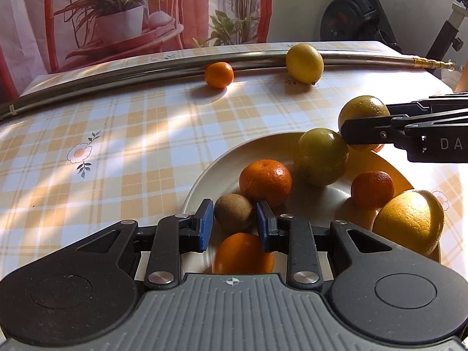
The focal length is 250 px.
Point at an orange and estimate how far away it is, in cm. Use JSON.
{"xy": [264, 180], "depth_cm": 16.7}
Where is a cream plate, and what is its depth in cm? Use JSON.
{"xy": [328, 204], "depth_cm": 18.8}
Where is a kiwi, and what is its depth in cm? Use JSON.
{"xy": [233, 210], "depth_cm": 14.9}
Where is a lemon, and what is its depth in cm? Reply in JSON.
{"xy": [304, 63], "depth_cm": 31.8}
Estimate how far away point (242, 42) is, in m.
0.937
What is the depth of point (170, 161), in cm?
22.8
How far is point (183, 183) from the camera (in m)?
0.208
